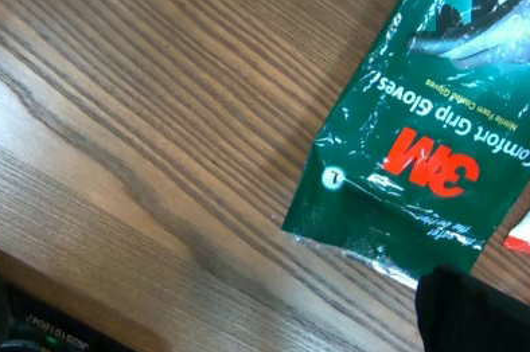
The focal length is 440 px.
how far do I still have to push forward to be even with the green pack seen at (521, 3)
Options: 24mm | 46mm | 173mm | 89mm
173mm
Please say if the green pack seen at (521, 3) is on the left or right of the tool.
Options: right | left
right
